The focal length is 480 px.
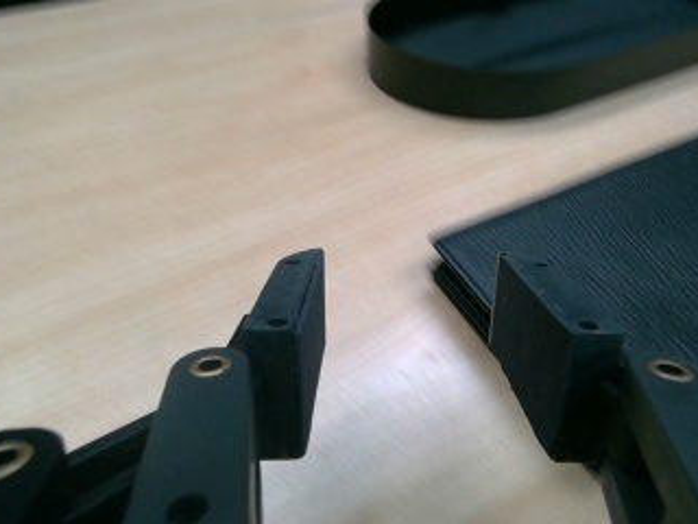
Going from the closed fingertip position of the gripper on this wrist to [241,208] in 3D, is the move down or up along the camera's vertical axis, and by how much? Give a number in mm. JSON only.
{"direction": "up", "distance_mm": 33}

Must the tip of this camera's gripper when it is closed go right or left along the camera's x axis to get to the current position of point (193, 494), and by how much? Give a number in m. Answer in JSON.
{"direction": "left", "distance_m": 0.030}

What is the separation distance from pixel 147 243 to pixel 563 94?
9.33 inches

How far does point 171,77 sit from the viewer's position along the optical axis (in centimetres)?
32.8

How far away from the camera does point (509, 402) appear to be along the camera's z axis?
151 mm

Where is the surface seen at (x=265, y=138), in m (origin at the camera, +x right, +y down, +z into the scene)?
(-0.047, -0.069, 0.268)

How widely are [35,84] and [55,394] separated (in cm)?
26.5

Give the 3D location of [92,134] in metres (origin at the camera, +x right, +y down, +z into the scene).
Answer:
(-0.148, -0.074, 0.278)

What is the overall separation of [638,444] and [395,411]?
9.4cm

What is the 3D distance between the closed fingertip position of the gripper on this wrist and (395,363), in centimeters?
5.8

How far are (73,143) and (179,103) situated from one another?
6.6 cm

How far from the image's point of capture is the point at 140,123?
286mm

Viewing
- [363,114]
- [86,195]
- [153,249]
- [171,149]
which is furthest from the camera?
[363,114]

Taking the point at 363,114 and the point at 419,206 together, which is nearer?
the point at 419,206

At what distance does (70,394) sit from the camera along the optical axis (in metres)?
0.160

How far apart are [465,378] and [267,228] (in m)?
0.109

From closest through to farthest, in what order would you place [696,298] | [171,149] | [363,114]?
[696,298] < [171,149] < [363,114]

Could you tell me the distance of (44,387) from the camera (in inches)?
6.40

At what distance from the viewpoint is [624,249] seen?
0.188 metres

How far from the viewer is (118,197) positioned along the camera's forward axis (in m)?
0.235

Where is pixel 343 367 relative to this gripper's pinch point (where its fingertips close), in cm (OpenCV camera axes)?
(-1.5, 2.9, 5.0)

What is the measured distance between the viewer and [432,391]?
156mm

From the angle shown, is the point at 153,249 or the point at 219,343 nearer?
the point at 219,343

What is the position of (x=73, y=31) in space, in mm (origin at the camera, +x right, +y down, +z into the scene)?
(-230, -192, 400)

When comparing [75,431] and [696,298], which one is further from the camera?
[696,298]

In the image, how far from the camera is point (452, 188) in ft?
0.756

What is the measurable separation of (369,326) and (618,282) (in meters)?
0.096
